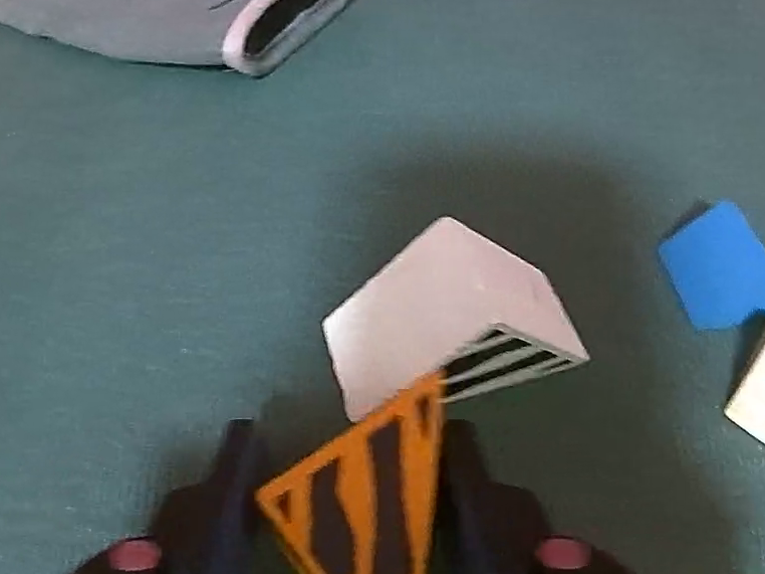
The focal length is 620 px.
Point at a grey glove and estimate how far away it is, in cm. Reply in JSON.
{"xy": [170, 10], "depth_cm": 24.1}
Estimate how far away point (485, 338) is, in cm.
12.0
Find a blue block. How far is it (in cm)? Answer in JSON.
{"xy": [722, 271], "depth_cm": 14.3}
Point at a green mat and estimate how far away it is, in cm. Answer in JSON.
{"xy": [49, 223], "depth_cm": 18.4}
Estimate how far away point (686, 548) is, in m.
0.110
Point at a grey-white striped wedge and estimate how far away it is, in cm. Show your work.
Pixel: (441, 313)
Opposite edges: (422, 232), (470, 398)
Apparent span = √((470 − 422)² + (398 − 232)²) = 173 px
Actual span ≈ 3.8 cm
Depth = focal length × actual span / apparent span = 620 × 3.8 / 173 = 13.6 cm
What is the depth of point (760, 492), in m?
0.115
